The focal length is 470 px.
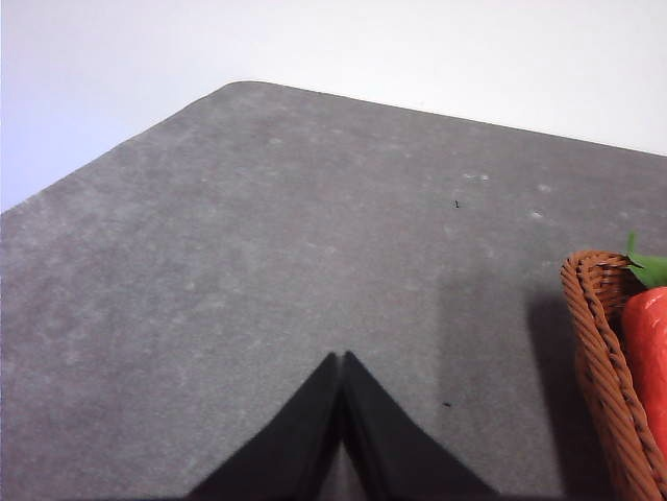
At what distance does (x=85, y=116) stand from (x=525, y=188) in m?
0.744

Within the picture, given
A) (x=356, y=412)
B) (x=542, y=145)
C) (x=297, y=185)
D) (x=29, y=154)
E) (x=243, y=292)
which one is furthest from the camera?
(x=29, y=154)

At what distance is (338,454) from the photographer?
11.8 cm

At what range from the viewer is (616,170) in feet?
2.021

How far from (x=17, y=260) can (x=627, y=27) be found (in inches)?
28.54

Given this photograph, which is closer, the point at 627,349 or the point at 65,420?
the point at 65,420

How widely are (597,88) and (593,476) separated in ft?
1.923

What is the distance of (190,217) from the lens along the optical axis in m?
0.399

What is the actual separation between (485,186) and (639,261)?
0.252 metres

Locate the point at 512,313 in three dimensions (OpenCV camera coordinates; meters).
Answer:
(0.121, 0.046, 0.346)

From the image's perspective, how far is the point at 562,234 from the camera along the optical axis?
456 millimetres

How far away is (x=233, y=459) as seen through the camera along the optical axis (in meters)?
0.077

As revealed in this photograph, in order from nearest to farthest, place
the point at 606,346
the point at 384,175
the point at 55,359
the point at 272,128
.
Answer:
1. the point at 606,346
2. the point at 55,359
3. the point at 384,175
4. the point at 272,128

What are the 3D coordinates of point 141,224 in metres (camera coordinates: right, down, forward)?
(-0.165, -0.020, 0.381)

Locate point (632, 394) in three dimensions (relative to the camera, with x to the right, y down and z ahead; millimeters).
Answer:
(120, 61, 201)

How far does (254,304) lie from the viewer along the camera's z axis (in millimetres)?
319

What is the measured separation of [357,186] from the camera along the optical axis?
48.8cm

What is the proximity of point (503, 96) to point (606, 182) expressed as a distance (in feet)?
0.660

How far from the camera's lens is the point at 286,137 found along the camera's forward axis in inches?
22.70

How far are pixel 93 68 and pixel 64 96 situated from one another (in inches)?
3.37

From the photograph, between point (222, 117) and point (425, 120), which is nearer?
point (222, 117)

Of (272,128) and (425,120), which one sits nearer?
(272,128)

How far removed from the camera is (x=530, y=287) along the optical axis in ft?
1.234
